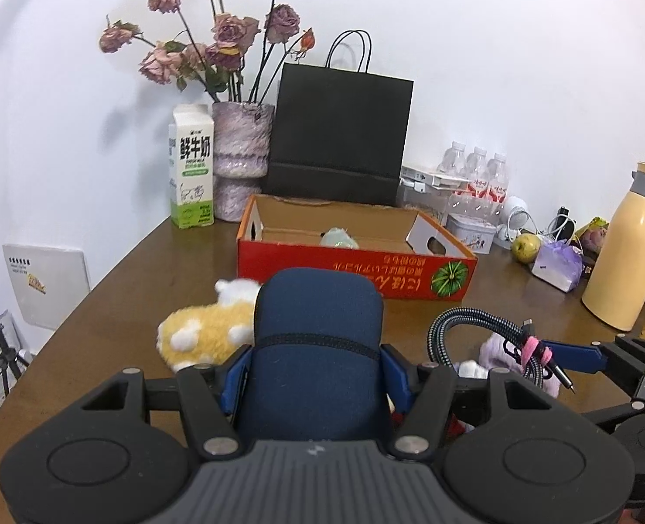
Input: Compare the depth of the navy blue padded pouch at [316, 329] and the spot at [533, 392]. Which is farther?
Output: navy blue padded pouch at [316, 329]
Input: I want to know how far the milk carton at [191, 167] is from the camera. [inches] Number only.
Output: 21.4
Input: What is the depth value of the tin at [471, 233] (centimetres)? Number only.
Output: 64.9
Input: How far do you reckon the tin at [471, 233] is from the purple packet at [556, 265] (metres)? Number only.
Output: 0.205
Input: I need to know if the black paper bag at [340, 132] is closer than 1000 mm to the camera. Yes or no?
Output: Yes.
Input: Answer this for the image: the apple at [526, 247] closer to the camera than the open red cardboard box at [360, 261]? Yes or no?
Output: No.
